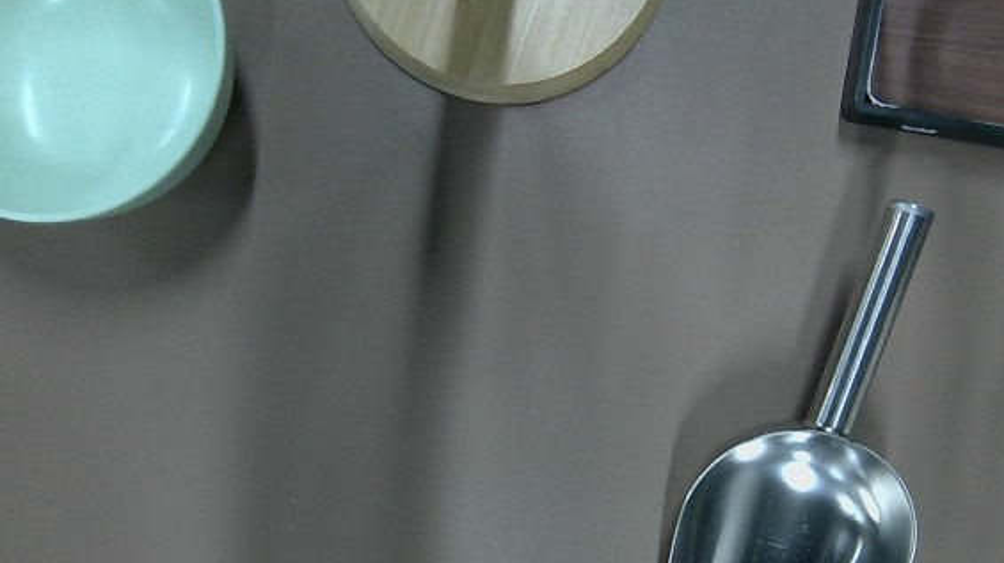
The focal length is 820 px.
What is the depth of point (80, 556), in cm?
36.6
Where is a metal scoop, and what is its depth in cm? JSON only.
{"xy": [795, 533], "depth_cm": 35.4}
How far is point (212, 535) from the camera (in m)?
0.368
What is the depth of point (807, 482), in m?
0.347
